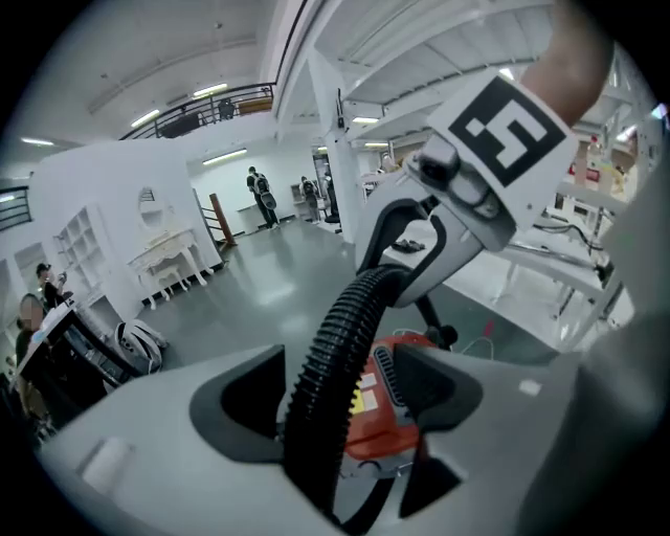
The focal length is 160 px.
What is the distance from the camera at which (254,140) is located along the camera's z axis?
3518 millimetres

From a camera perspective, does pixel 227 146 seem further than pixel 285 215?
No

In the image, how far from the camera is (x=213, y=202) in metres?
2.79

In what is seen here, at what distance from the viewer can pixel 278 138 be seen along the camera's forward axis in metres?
3.62

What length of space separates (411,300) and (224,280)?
2.27 metres

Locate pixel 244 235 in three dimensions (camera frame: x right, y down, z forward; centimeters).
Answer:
(-281.0, -95.1, 420.8)

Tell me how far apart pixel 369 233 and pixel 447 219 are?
0.07 metres

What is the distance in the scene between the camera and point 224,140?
2.77 metres

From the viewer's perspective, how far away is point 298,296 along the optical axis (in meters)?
1.22

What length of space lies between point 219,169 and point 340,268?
4708 millimetres

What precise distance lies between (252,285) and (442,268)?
1721 mm

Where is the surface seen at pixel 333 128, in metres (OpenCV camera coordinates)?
(-0.064, -1.370, 1.262)

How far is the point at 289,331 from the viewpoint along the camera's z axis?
0.93 metres

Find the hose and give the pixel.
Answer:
(324, 378)

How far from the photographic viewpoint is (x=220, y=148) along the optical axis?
9.843 feet

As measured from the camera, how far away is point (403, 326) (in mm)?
795

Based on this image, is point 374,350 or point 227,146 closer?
point 374,350

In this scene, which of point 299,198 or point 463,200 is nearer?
point 463,200
